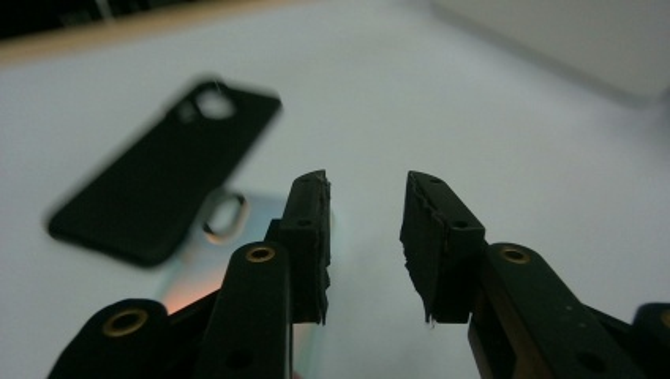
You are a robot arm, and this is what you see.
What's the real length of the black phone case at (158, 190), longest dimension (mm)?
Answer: 145 millimeters
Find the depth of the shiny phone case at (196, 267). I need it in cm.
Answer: 17.1 centimeters
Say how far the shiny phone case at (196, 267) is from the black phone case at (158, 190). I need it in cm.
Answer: 5.1 centimeters
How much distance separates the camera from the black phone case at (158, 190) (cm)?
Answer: 19.0 centimeters
